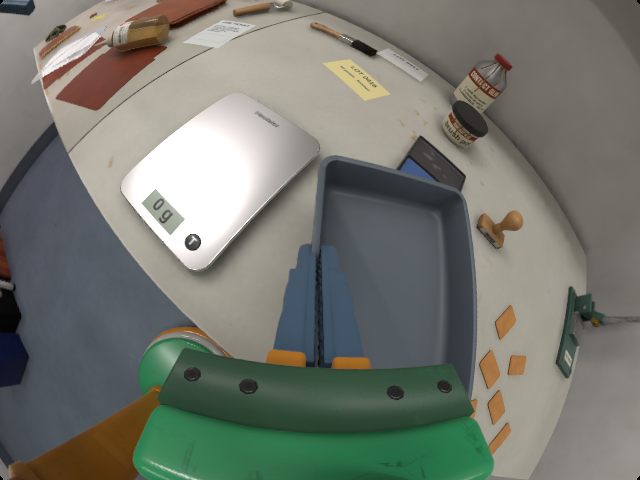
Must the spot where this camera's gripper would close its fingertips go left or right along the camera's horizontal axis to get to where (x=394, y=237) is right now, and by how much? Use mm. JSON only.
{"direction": "right", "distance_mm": 69}

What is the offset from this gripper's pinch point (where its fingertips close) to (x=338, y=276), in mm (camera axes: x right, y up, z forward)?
(12, -8, -43)

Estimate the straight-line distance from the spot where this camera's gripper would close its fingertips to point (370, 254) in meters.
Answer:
0.053

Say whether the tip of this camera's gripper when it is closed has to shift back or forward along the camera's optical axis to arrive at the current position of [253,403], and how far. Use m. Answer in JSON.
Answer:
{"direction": "back", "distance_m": 0.123}

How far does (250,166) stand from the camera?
0.259m

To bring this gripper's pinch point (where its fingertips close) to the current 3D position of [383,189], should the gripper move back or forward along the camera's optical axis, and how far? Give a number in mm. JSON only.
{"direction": "forward", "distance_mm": 40}

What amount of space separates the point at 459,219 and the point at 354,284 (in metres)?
0.120

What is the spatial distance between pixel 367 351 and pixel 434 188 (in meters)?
0.154

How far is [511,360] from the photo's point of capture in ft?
0.910

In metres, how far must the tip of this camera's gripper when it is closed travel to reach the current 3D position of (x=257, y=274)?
0.102

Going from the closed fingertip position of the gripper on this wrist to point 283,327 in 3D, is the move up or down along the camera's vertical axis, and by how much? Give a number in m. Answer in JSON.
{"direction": "down", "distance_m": 0.022}

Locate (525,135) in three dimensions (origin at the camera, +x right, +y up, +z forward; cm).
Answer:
(57.4, 29.2, 44.8)

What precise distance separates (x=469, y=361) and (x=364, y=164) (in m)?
0.188

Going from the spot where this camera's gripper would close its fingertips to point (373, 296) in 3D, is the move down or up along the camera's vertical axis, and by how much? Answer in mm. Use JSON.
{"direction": "down", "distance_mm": 35}

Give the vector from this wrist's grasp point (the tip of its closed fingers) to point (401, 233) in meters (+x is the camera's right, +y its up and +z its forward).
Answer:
(0.076, 0.017, 0.043)

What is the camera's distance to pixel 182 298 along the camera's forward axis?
218 millimetres

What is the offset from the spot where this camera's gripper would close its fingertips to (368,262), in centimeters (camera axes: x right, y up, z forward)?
(4.2, -0.8, 2.7)

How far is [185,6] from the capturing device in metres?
0.368

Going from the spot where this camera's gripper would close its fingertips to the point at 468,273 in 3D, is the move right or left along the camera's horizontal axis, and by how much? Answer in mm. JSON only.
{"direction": "right", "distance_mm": 132}

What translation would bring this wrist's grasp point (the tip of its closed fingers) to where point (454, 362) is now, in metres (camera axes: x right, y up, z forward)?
(0.121, -0.098, 0.002)
